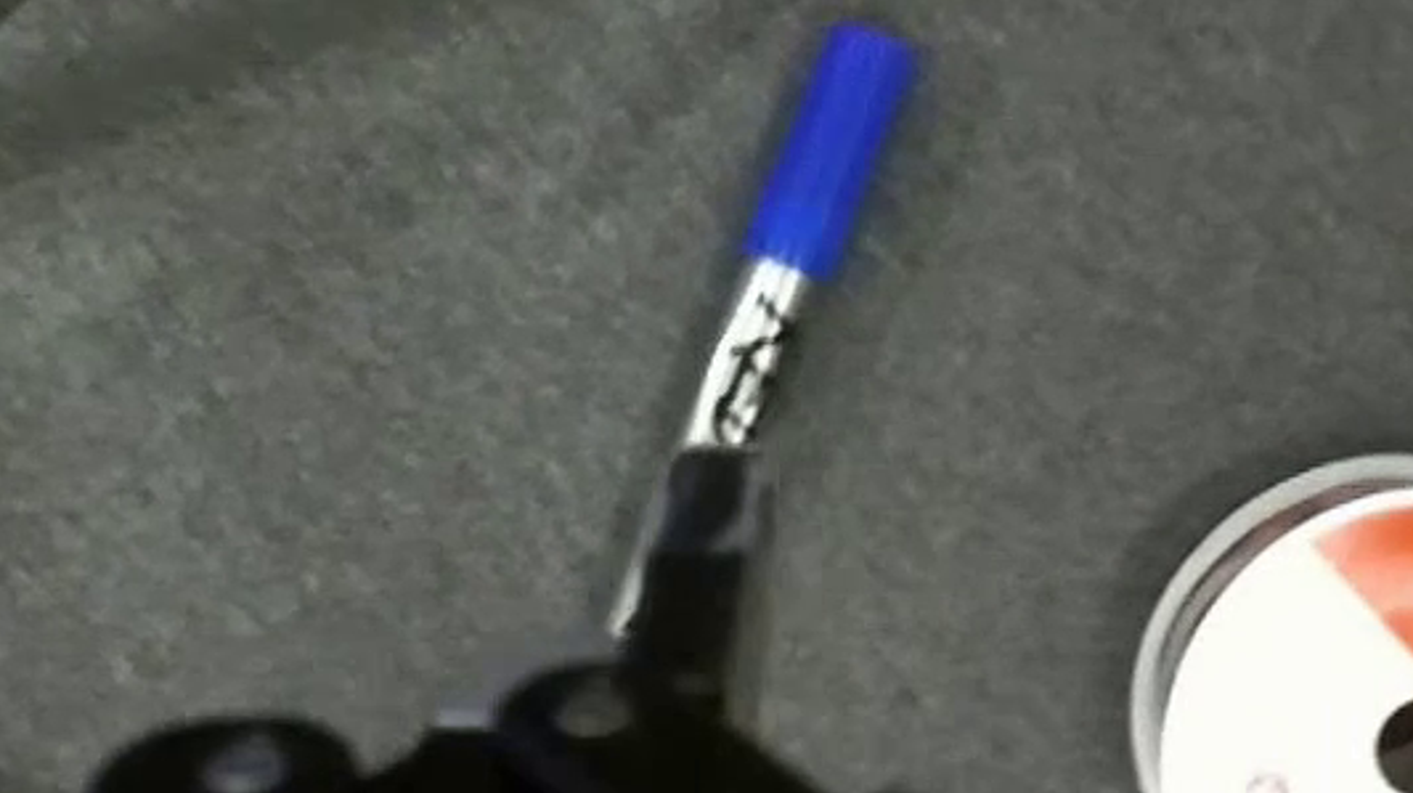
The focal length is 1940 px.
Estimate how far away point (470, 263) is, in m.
0.35
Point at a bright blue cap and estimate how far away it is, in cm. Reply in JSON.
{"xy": [836, 149], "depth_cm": 34.2}
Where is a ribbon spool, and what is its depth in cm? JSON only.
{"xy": [1411, 722], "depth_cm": 36.0}
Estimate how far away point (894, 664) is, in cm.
37.0
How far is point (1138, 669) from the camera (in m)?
0.37
